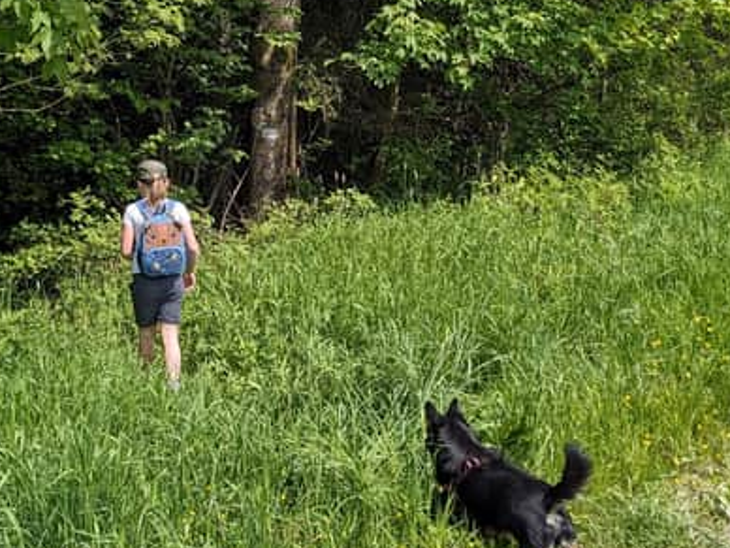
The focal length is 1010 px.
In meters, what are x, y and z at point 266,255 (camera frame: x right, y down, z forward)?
(-0.86, -0.17, 8.79)

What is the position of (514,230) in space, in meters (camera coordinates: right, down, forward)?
(1.31, -0.38, 8.84)

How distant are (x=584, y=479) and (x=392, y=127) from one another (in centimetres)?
1030

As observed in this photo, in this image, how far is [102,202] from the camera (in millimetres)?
11835

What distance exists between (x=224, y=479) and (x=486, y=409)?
168cm

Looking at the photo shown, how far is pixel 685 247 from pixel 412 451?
3.83m

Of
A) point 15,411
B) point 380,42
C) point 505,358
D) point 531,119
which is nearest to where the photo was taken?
point 15,411

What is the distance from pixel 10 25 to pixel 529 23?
6.41 m

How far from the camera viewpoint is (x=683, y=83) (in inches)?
584

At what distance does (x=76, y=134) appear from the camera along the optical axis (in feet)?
42.7

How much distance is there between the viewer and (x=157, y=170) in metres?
6.98

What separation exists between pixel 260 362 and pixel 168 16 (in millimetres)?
5154

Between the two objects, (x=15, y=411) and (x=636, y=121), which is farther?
(x=636, y=121)

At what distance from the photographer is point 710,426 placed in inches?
218

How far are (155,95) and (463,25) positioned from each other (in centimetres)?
420

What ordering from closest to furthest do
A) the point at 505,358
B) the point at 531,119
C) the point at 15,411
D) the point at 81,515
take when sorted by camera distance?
the point at 81,515 → the point at 15,411 → the point at 505,358 → the point at 531,119

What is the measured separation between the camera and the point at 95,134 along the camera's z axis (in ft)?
41.2

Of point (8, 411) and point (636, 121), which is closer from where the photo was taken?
point (8, 411)

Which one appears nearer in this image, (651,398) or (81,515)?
(81,515)

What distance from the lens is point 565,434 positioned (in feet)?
17.0

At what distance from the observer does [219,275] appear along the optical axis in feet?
27.8

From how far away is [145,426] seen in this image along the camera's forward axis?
15.9 ft

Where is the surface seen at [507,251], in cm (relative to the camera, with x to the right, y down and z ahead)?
(113, -18, 799)
